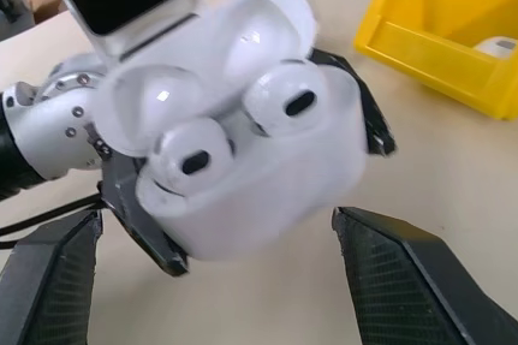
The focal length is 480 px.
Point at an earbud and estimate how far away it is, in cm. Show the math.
Pixel: (192, 156)
Edge pixels: (155, 181), (225, 135)
Span in the image = sqrt((225 - 155)^2 + (181 - 135)^2) = 84 px
True span: about 2.1 cm
Depth = focal length * true span / span in the image = 480 * 2.1 / 84 = 12.0 cm
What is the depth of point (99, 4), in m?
0.16
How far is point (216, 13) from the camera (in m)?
0.12
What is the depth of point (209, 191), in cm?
11.7
